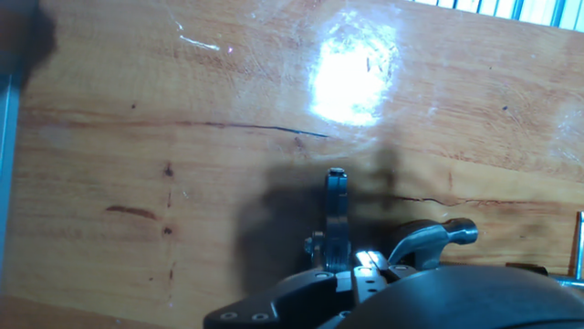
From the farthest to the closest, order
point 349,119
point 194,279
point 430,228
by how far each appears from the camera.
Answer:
1. point 194,279
2. point 349,119
3. point 430,228

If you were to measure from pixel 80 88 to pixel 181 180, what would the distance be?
0.160 meters

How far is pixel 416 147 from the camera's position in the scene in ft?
1.588

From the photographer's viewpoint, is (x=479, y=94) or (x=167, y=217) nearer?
(x=479, y=94)

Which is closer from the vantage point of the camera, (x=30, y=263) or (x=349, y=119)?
(x=349, y=119)

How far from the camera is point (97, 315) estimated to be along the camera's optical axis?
52.6cm

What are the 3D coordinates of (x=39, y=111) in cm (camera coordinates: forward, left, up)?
(49.9, 31.1, 6.7)

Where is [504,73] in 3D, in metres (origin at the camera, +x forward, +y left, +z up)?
(0.470, -0.234, 0.105)

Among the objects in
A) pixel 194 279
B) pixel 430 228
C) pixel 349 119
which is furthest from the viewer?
pixel 194 279

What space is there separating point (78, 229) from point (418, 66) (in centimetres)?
45.5

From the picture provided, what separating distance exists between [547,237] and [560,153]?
9.9 centimetres

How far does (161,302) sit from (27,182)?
0.728ft

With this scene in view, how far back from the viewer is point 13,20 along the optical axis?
45.2 centimetres

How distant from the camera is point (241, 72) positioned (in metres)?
0.483

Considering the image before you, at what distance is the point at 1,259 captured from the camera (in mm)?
522

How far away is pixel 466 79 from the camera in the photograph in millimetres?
473

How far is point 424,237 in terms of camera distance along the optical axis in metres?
0.447

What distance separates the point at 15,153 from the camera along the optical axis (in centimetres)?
50.6

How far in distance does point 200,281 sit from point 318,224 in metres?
0.164

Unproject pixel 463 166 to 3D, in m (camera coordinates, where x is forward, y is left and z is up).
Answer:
(0.484, -0.193, 0.000)

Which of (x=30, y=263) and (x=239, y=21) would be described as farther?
(x=30, y=263)

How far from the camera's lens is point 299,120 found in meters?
0.486

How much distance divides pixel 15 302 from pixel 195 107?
344mm
